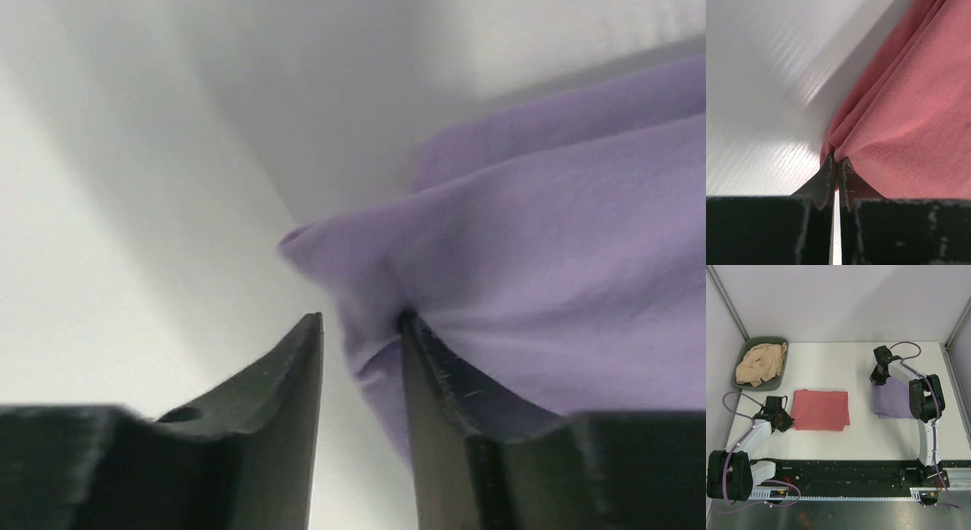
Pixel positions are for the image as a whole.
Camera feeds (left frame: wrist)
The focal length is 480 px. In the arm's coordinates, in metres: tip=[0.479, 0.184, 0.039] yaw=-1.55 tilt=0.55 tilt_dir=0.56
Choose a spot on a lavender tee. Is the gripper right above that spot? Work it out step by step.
Lavender tee: at (583, 279)
Spot straight below the gripper: (364, 304)
Gap right in the image ≈ 0.064 m
Gap up in the image ≈ 0.015 m
Image right, in the arm's axes = (cos(yaw), sin(yaw)) = (cos(-1.55), sin(-1.55)) = (0.021, -1.000)
Image up, in the arm's axes = (-sin(yaw), cos(yaw)) = (1.000, 0.021)
Move = gap right * image right + gap up * image up = 0.064 * (0.021, -1.000) + 0.015 * (1.000, 0.021) = (0.016, -0.064) m
Goal = tip + move = (0.479, 0.184) + (0.016, -0.064) = (0.495, 0.120) m
Distance to move = sqrt(0.016^2 + (-0.064)^2) = 0.066 m
Lined up (within 0.02 m)? 0.066 >= 0.02, so no
